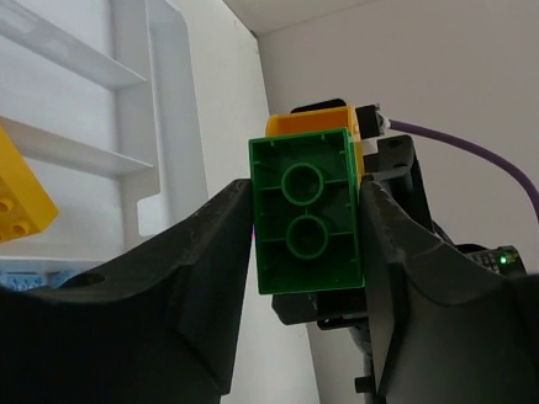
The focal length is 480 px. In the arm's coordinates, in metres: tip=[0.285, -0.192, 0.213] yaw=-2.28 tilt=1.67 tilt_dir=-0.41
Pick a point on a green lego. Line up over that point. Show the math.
Green lego: at (302, 174)
Spot straight below the gripper: left of the picture
Error right in the picture ≈ -0.006 m (as if seen from straight overhead; perspective puts the point's pixel right of the landing spot)
Error up in the picture ≈ 0.002 m
Picture right, in the arm's axes = (cos(yaw), sin(yaw)) = (cos(-2.28), sin(-2.28)) = (-0.651, -0.759)
Picture up, in the arm's axes = (-sin(yaw), cos(yaw)) = (0.759, -0.651)
Move = error right × picture right + error up × picture up = -0.006 × (-0.651, -0.759) + 0.002 × (0.759, -0.651) = (0.005, 0.003) m
Goal = tip + move = (0.285, -0.192) + (0.005, 0.003) = (0.290, -0.189) m
Distance to move = √(0.005² + 0.003²) = 0.006 m
Lined up already (within 0.02 m)? 0.006 < 0.02, so yes
